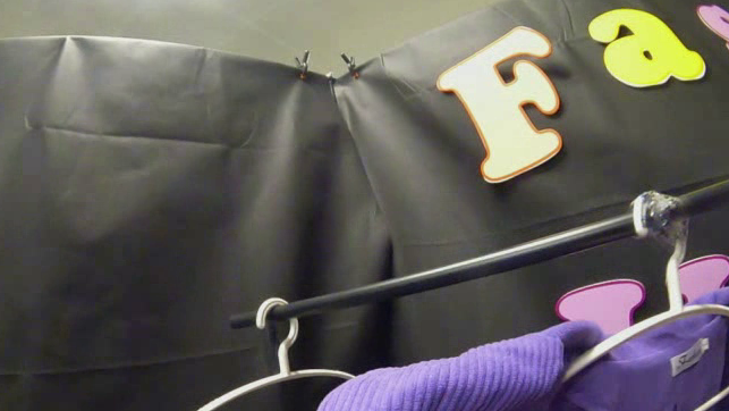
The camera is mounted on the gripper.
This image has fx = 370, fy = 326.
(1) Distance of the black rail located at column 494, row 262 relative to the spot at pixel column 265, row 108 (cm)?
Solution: 60.7
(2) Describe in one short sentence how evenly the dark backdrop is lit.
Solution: The backdrop is lit unevenly, with soft shiny highlights and darker shadowed folds.
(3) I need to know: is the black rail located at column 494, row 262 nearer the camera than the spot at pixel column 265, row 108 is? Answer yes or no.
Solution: Yes
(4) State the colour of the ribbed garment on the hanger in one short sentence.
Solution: The ribbed garment is purple.
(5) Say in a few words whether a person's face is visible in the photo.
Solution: No, no face is visible.
